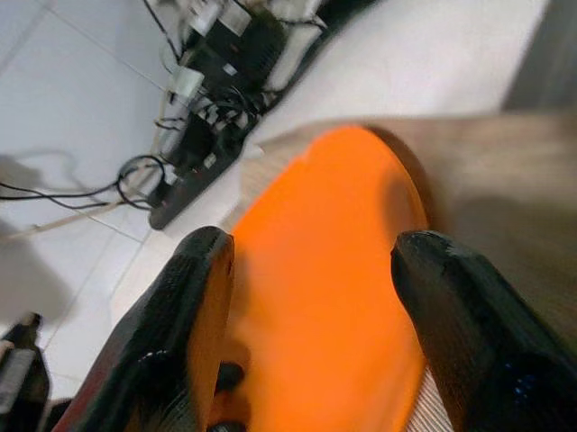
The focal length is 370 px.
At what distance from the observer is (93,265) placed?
2.300ft

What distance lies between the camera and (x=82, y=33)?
66.9 cm

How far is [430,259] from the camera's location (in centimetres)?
8.1

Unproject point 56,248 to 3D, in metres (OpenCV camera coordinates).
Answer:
(-0.431, 0.074, 0.672)

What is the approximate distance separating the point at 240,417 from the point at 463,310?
0.18 meters

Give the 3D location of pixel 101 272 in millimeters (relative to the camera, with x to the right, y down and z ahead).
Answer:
(-365, 124, 708)

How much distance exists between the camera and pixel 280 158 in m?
0.35

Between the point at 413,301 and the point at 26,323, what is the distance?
0.21 m

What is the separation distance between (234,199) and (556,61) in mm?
324

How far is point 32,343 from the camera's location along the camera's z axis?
18.7 centimetres

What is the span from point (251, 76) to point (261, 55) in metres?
0.04

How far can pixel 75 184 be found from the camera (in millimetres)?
676

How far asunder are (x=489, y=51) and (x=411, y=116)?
0.170ft

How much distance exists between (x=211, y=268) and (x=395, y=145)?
6.60 inches

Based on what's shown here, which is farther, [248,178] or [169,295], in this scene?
[248,178]

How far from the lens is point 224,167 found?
50.7 centimetres

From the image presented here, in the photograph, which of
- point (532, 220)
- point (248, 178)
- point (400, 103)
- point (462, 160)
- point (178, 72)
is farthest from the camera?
point (178, 72)

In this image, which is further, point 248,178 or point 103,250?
point 103,250

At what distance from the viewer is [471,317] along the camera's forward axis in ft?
0.21

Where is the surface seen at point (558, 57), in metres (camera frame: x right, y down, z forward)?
(0.120, -0.067, 0.157)

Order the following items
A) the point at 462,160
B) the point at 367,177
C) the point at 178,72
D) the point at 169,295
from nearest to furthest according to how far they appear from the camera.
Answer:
the point at 169,295
the point at 462,160
the point at 367,177
the point at 178,72

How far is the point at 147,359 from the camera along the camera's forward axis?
57 mm

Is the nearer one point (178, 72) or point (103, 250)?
point (178, 72)
